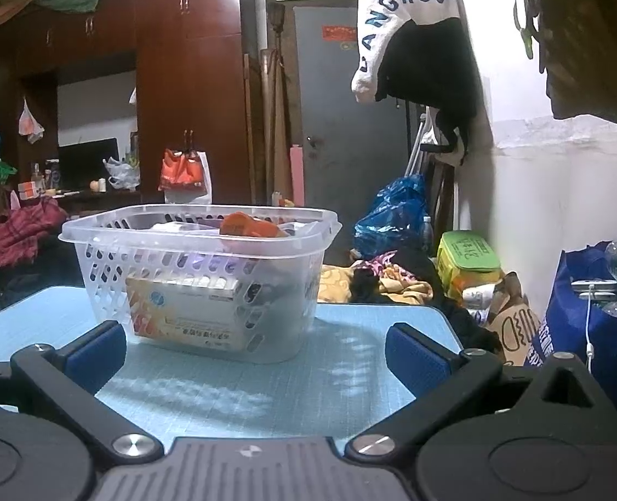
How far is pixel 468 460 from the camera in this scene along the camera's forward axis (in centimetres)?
5.4

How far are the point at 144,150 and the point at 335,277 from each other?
1.868 m

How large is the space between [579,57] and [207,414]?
568 mm

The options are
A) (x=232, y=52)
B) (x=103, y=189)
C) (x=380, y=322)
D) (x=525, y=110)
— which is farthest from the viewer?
(x=103, y=189)

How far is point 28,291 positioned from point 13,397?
122.7 cm

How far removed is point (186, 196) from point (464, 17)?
1.949m

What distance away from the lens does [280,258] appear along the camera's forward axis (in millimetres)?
343

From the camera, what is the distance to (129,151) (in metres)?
2.957

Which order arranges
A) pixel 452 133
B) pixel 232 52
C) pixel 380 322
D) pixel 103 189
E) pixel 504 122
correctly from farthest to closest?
pixel 103 189 → pixel 232 52 → pixel 452 133 → pixel 504 122 → pixel 380 322

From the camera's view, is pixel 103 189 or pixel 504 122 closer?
pixel 504 122

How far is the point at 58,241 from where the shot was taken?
131.9cm

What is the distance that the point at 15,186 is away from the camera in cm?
258.2

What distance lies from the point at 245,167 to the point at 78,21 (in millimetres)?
1741

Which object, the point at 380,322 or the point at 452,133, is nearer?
the point at 380,322

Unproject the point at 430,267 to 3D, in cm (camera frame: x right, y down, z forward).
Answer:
(41.3, 6.0, 134.0)

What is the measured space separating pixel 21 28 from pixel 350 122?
2.778 m

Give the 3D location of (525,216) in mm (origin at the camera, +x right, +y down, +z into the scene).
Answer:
(612, -88, 1029)

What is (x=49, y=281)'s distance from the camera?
1119 mm

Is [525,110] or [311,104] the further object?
[311,104]

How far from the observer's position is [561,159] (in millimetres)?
805

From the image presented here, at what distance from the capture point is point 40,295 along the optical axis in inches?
20.36

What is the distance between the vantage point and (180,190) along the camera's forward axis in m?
2.533

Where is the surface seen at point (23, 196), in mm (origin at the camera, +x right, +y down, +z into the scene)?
(-2219, -402, 2614)
